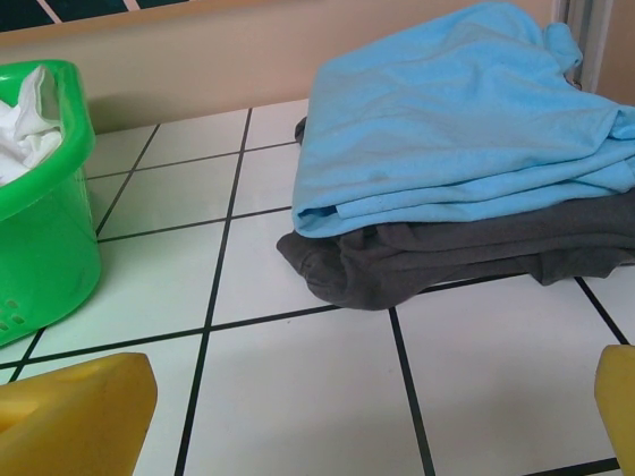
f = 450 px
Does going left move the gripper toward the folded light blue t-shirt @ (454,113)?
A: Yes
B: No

B

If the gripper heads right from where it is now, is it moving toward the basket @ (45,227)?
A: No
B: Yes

A

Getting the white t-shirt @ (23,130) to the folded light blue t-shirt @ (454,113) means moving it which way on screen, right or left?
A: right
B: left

A

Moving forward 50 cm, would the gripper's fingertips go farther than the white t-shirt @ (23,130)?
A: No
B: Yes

B

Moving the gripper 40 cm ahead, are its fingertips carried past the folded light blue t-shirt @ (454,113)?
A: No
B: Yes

B

